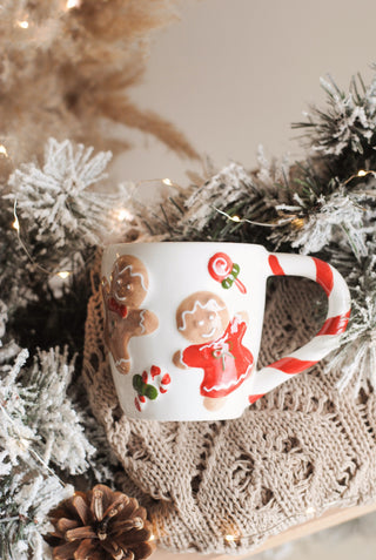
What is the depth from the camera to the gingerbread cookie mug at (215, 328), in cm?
43.1
